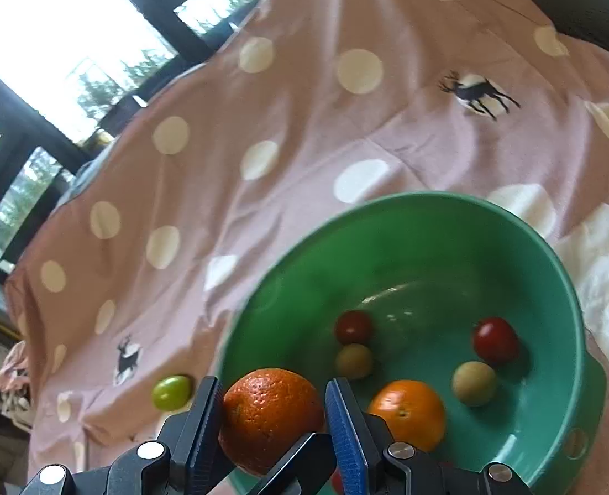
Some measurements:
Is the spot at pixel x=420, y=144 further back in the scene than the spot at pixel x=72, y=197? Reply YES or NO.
NO
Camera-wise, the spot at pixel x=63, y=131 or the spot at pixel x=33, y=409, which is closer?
The spot at pixel x=33, y=409
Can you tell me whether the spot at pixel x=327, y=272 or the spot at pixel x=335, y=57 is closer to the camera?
The spot at pixel x=327, y=272
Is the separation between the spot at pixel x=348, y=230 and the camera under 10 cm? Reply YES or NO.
NO
